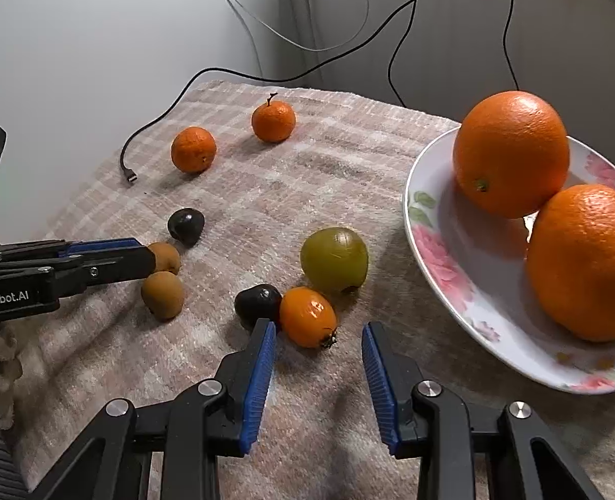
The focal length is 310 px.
The distance between the lens and the small orange fruit seen at column 309, row 317 is 13 cm.
Of pixel column 431, row 427 and pixel column 156, row 358, the one farther from the camera is pixel column 156, row 358.
Pixel column 409, row 60 has a depth from the camera of 44 cm.
Along the camera's viewing axis, pixel column 135, row 178 is 26 cm out.
